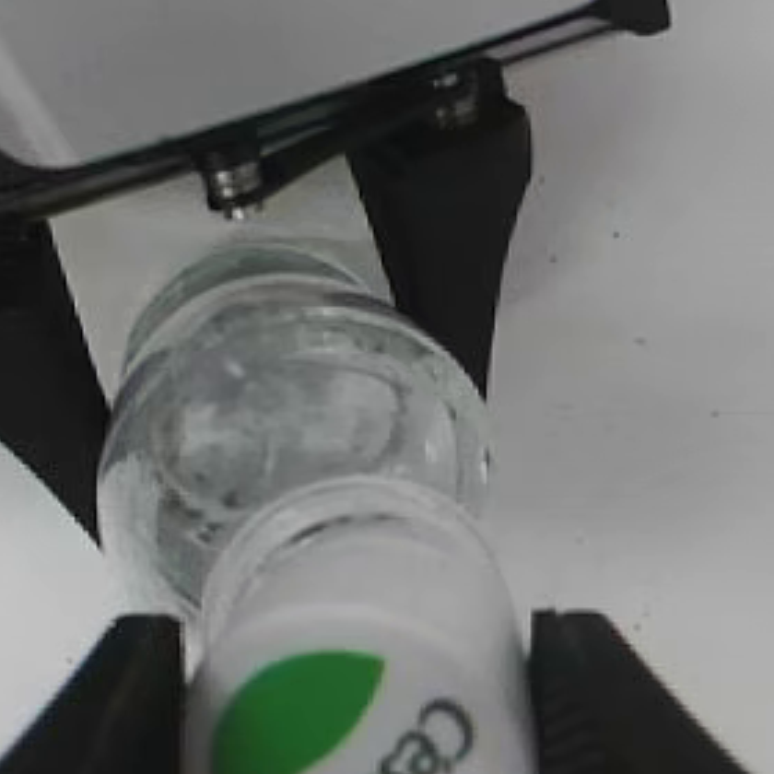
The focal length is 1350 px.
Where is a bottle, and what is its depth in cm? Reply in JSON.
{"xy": [297, 454], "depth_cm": 17.2}
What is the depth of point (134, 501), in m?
0.184
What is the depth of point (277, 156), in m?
0.200
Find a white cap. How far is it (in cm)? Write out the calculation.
Position in the image: (357, 744)
Edges: (189, 713), (529, 713)
Size in the image = 529 - 189 = 340 px
True size ≈ 2.8 cm
Distance from the camera = focal length · true size / size in the image = 1350 · 2.8 / 340 = 11.1 cm
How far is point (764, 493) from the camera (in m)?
0.321
